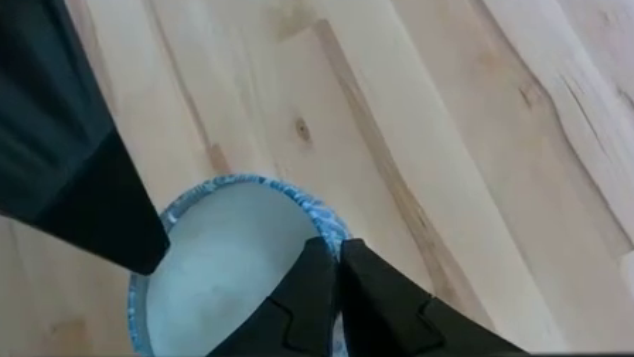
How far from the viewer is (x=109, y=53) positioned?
1.232ft

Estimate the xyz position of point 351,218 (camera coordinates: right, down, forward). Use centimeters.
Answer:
(2.3, 2.7, 30.9)

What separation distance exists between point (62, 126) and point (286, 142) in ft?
0.760

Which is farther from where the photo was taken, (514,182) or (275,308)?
(514,182)

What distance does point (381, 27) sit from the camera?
320mm

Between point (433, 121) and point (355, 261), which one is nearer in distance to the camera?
point (355, 261)

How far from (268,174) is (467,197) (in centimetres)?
13.4

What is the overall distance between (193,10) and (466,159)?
235 mm

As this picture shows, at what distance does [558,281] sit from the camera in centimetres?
27.4

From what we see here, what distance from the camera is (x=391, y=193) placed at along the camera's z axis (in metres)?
0.304

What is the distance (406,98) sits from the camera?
1.017 ft

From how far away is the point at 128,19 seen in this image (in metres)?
0.375

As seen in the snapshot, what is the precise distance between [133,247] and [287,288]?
56mm

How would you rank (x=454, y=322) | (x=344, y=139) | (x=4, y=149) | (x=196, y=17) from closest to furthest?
(x=454, y=322) < (x=4, y=149) < (x=344, y=139) < (x=196, y=17)

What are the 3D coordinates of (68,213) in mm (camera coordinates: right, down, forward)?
(-55, 8, 101)

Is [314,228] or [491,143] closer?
[314,228]

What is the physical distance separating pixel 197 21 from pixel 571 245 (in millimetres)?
303

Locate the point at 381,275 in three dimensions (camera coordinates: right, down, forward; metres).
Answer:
(0.012, 0.018, 0.085)

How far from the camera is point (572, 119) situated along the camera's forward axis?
0.283m

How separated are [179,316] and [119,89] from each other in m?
0.296

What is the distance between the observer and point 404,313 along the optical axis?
0.229 feet

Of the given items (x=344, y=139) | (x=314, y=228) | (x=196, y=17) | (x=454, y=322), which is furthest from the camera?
(x=196, y=17)

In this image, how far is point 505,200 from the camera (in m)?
0.287
